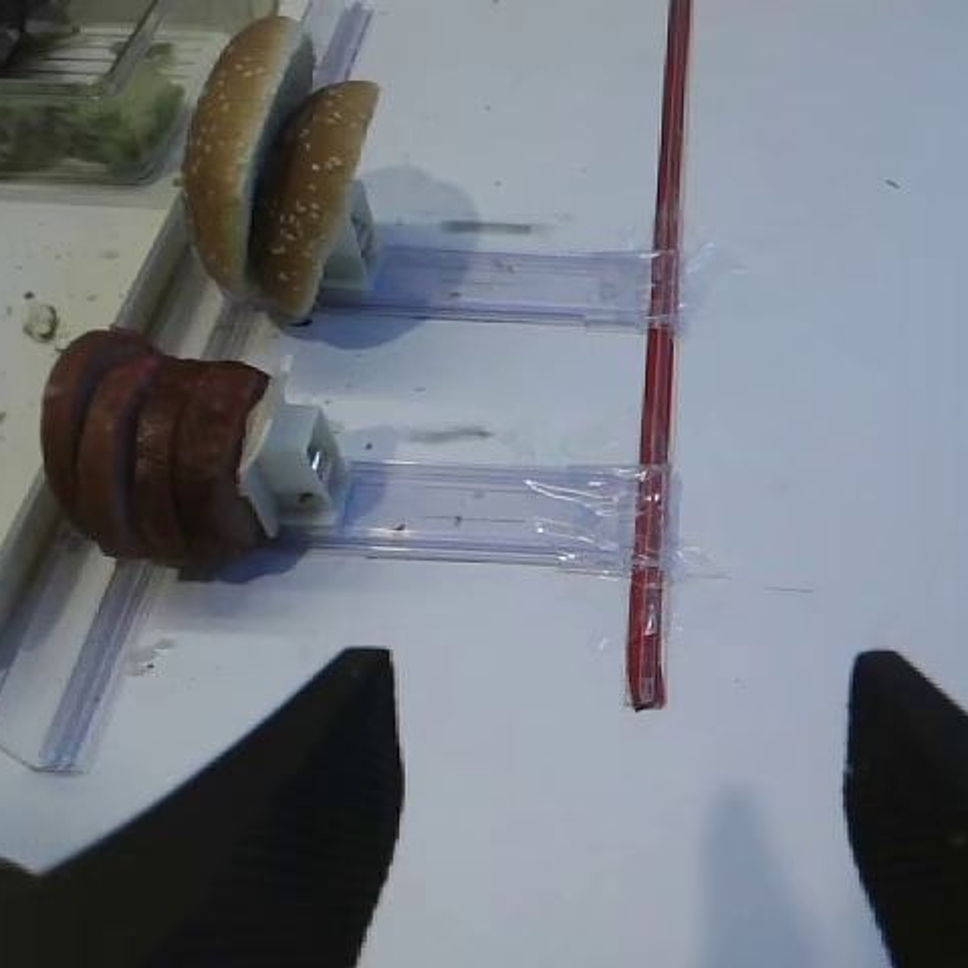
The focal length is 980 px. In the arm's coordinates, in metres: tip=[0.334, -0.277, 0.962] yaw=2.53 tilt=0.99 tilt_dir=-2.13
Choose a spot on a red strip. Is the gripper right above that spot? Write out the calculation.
Red strip: at (658, 361)
Where the gripper would land: (667, 952)
Gap right in the picture: about 0.001 m
Gap up in the picture: about 0.202 m
Picture right, in the arm's axes = (cos(yaw), sin(yaw)) = (cos(2.53), sin(2.53)) = (-0.819, 0.574)
Picture up, in the arm's axes = (-sin(yaw), cos(yaw)) = (-0.574, -0.819)
Move = gap right * picture right + gap up * picture up = 0.001 * (-0.819, 0.574) + 0.202 * (-0.574, -0.819) = (-0.117, -0.165) m
Target = tip + move = (0.334, -0.277) + (-0.117, -0.165) = (0.217, -0.442) m
Length of the move = sqrt((-0.117)^2 + (-0.165)^2) = 0.202 m
Lined up (within 0.02 m)? 0.202 >= 0.02, so no
